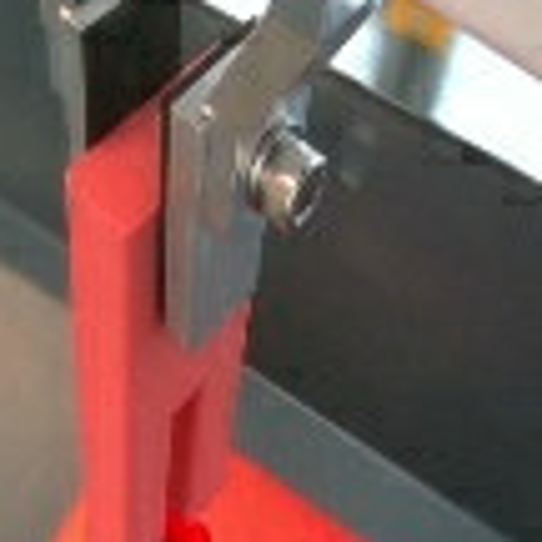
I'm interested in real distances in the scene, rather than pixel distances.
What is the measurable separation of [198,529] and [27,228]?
9.04 inches

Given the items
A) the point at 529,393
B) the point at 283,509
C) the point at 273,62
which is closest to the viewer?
the point at 273,62

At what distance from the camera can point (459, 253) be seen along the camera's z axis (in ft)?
1.398

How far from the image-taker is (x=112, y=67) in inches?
5.50

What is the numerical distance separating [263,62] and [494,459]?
373mm

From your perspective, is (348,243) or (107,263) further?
(348,243)

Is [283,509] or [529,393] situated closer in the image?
[283,509]

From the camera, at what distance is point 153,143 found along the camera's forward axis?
0.142 meters

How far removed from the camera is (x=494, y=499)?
0.467m

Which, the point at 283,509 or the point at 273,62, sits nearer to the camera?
the point at 273,62

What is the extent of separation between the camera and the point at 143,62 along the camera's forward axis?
14.6 cm

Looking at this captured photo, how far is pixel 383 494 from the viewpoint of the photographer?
472 mm

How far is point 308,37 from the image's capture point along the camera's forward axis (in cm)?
11.7

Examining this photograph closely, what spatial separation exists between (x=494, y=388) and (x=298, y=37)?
1.154ft

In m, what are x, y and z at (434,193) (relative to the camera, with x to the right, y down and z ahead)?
(0.079, -0.028, 0.420)

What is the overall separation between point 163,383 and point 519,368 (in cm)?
30.9

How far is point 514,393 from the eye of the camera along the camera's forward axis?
439 mm

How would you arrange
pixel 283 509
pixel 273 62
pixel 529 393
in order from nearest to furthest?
1. pixel 273 62
2. pixel 283 509
3. pixel 529 393

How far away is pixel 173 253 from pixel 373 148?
303 millimetres

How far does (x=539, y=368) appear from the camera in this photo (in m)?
0.428

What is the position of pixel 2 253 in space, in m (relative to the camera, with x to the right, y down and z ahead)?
(-0.183, -0.010, 0.519)

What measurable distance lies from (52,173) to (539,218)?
0.293 m

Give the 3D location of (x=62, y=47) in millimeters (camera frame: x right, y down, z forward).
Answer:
(-36, -29, 136)
